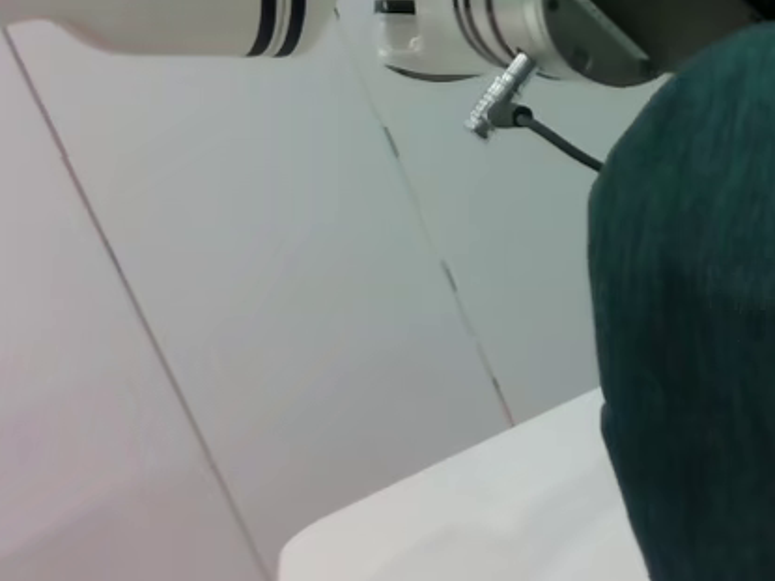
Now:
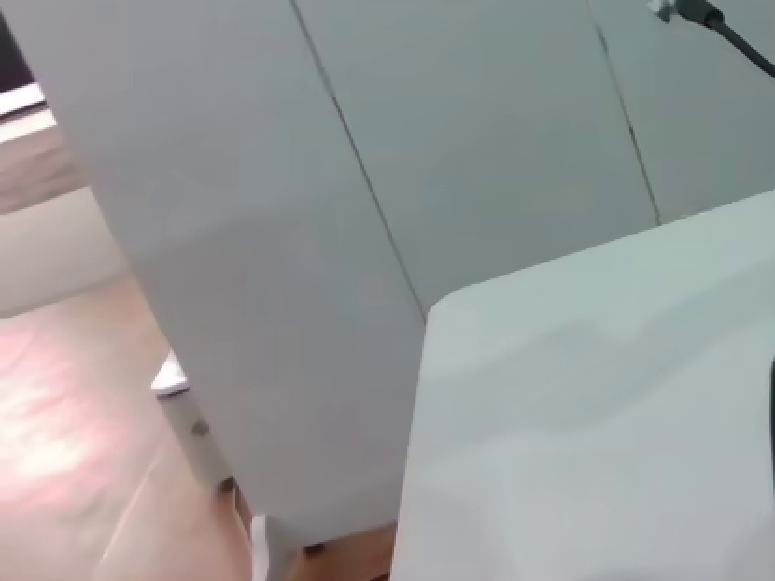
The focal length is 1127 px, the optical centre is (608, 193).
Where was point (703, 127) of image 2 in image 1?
[560, 355]
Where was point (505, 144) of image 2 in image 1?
[356, 397]
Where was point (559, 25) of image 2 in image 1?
[404, 267]
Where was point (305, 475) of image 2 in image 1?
out of view
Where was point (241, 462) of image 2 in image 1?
out of view
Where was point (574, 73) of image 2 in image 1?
[423, 315]
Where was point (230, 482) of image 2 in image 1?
out of view
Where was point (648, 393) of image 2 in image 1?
out of view
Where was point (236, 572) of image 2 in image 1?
out of view
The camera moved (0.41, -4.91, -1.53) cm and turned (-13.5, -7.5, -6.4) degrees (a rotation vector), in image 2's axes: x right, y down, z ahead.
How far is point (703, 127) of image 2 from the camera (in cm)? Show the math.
Match in image 1: (560, 355)
Lens distortion: small
Without the rotation = (560, 355) rotated by (13.5, 7.5, 6.4) degrees = (705, 90)
Shift in y = 90 - 127 = -37 px
Pixels from centre = 90 - 193 = -103 px
Depth = (focal length · move down - pixels from centre · move ahead) / shift = (1127 · (-4.91) - (-103) · (-1.53)) / (-37) = (-5533.57 - 157.59) / (-37) = -5691.16 / (-37) = 153.8 cm
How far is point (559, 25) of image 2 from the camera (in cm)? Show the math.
Match in image 1: (404, 267)
Lens distortion: small
Without the rotation = (404, 267) rotated by (13.5, 7.5, 6.4) degrees = (560, -15)
Shift in y = -15 - 25 = -40 px
Pixels from centre = -15 - 193 = -208 px
Depth = (focal length · move down - pixels from centre · move ahead) / shift = (1127 · (-4.91) - (-208) · (-1.53)) / (-40) = (-5533.57 - 318.24) / (-40) = -5851.81 / (-40) = 146.3 cm
